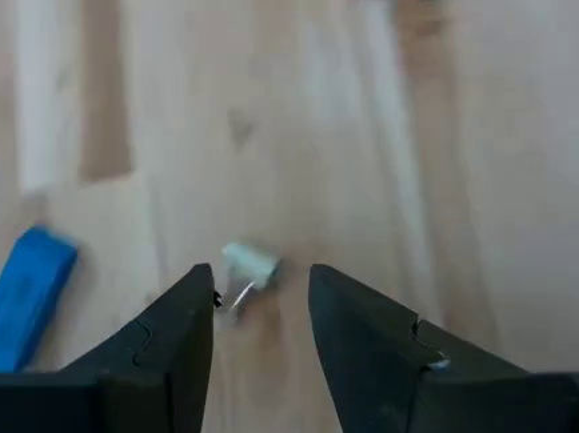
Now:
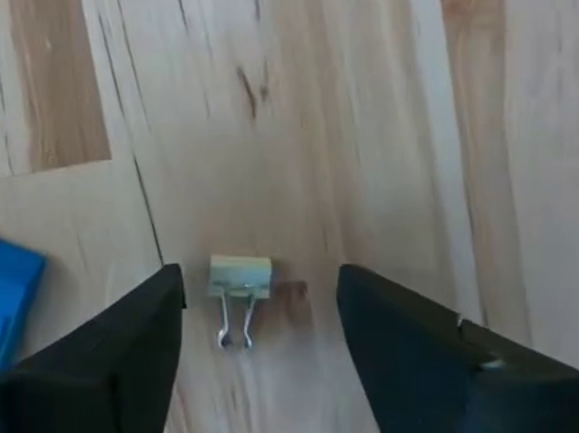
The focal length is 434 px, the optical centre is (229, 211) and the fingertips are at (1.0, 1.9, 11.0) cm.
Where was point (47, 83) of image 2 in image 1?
[98, 122]
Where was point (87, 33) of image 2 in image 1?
[130, 89]
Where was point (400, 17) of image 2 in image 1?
[362, 70]
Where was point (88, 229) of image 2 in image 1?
[111, 227]
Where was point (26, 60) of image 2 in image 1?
[86, 107]
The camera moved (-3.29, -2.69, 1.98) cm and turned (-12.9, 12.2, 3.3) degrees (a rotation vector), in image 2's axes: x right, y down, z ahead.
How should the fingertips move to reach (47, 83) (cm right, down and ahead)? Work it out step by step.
Match in image 1: (98, 122)
Lens distortion: small
With the camera's turn undone = (98, 122) rotated by (12.9, -12.2, -3.3) degrees = (-37, 10)
Parallax in x = -37 - 47 = -84 px
Pixels from centre = -37 - 229 = -266 px
Depth = (focal length · move right - pixels from centre · move ahead) / parallax = (434 · (-3.29) - (-266) · 1.98) / (-84) = (-1427.86 - (-526.68)) / (-84) = -901.18 / (-84) = 10.7 cm
Right of the camera = (x - centre x) · depth / focal length = (47 - 229) · 10.7 / 434 = -4.5 cm
Down from the camera = (y - centre y) · depth / focal length = (83 - 211) · 10.7 / 434 = -3.2 cm
From the fingertips = (right, down, depth) - fingertips = (-4.5, -3.2, 10.7) - (1.0, 1.9, 11.0) = (-5.5, -5.1, -0.3) cm
Between the fingers? no
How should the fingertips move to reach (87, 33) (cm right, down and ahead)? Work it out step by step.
Match in image 1: (130, 89)
Lens distortion: small
With the camera's turn undone = (130, 89) rotated by (12.9, -12.2, -3.3) degrees = (-2, -32)
Parallax in x = -2 - 87 = -89 px
Pixels from centre = -2 - 229 = -231 px
Depth = (focal length · move right - pixels from centre · move ahead) / parallax = (434 · (-3.29) - (-231) · 1.98) / (-89) = (-1427.86 - (-457.38)) / (-89) = -970.48 / (-89) = 10.9 cm
Right of the camera = (x - centre x) · depth / focal length = (87 - 229) · 10.9 / 434 = -3.6 cm
Down from the camera = (y - centre y) · depth / focal length = (33 - 211) · 10.9 / 434 = -4.5 cm
From the fingertips = (right, down, depth) - fingertips = (-3.6, -4.5, 10.9) - (1.0, 1.9, 11.0) = (-4.6, -6.4, -0.1) cm
Between the fingers? no
